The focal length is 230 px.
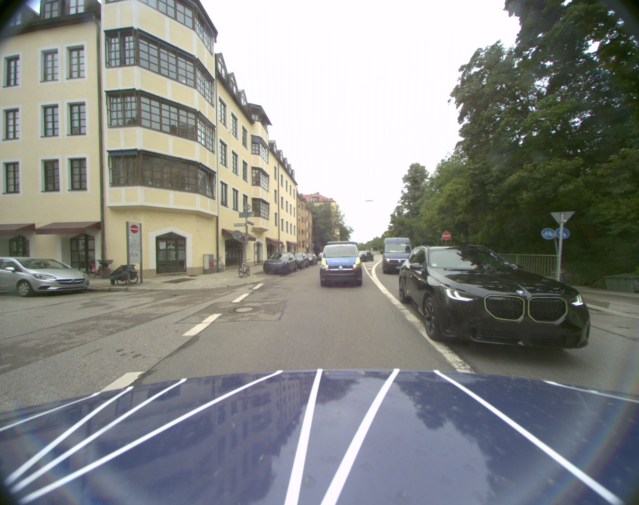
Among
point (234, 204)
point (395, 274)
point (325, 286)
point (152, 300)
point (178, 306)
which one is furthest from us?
point (234, 204)

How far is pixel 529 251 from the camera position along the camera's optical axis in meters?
17.2

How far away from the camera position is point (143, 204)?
12346 millimetres

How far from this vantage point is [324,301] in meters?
7.81

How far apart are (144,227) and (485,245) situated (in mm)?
27042

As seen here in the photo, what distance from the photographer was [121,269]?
33.8 ft

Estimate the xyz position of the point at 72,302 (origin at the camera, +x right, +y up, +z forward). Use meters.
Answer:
(-8.60, -1.76, 7.93)

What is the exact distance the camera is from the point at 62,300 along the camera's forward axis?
27.5 feet

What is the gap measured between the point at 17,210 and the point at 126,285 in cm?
1056

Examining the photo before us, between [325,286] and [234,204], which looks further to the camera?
[234,204]

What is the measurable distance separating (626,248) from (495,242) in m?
8.66

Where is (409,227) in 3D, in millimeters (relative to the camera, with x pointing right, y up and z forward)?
(21123, 5787, 53126)

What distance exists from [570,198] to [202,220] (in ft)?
65.2

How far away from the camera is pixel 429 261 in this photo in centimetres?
505

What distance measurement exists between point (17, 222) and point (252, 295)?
53.6 ft

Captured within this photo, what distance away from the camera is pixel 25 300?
8090mm

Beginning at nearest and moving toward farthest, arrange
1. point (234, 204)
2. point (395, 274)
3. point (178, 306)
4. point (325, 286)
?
point (178, 306) → point (325, 286) → point (395, 274) → point (234, 204)

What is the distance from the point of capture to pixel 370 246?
3059 inches

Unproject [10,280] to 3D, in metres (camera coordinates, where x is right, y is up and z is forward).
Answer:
(-11.13, -1.01, 8.23)

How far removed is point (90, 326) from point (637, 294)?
778 inches

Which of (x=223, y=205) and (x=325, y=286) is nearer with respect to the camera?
(x=325, y=286)

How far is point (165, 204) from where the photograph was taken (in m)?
13.0
